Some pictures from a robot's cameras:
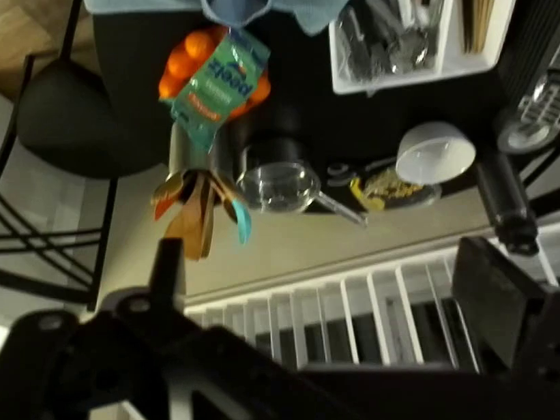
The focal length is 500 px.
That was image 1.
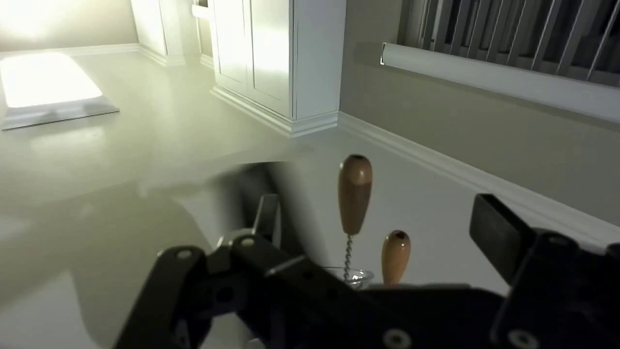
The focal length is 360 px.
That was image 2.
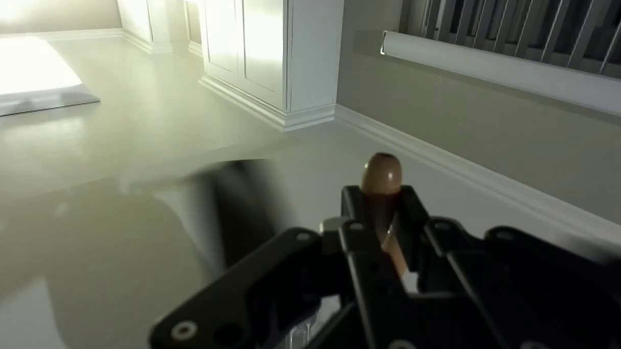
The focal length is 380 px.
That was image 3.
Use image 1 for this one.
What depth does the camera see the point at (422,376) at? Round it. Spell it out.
Four inches
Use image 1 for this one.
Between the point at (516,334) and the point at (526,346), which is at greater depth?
The point at (516,334)
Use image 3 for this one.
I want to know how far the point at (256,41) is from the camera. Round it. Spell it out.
Seventy-four inches
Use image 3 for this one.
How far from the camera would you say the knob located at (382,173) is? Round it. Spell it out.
Six inches
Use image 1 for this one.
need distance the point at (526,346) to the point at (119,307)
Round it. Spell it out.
Three inches
